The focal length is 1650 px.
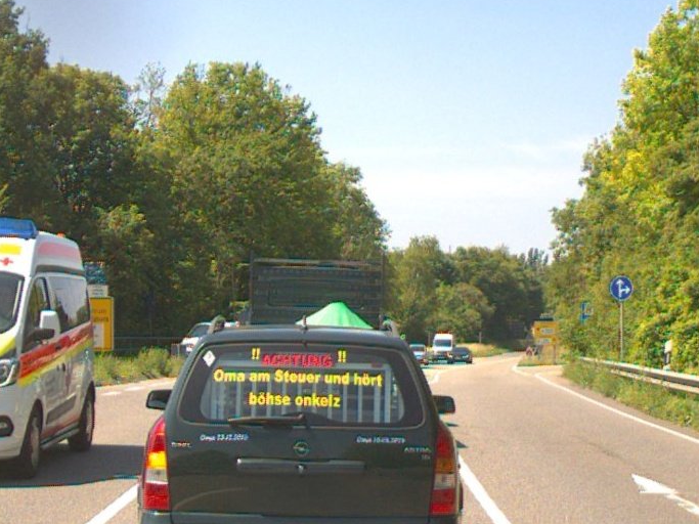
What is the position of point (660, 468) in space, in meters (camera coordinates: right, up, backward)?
(3.40, -2.14, -17.94)

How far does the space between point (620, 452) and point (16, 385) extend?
8.19 meters

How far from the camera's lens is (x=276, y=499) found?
25.5 ft

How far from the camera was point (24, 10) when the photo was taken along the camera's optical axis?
230 feet

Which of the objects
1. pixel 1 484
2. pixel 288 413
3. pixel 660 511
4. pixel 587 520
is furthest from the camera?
pixel 1 484

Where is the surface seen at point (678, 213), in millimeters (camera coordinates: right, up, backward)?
(10129, 1425, -50916)

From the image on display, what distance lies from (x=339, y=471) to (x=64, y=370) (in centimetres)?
941

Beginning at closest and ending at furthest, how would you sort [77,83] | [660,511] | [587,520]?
[587,520], [660,511], [77,83]

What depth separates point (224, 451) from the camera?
7.82 metres

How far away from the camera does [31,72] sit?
69.1 meters

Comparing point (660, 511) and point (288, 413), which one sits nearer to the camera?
point (288, 413)

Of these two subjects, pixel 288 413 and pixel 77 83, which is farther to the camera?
pixel 77 83

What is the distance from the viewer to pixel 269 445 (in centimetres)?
778

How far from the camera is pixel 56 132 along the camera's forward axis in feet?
232

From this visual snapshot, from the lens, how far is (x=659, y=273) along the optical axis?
45352mm

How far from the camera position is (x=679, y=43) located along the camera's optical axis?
52.0 m

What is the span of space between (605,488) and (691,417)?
11214 mm

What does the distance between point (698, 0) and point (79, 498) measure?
45.6 meters

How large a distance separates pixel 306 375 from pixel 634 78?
1855 inches

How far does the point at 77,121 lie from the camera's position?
7123 cm

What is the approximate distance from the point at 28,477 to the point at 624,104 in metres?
38.9

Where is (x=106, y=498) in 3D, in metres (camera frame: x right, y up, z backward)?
(-2.02, -1.88, -13.75)
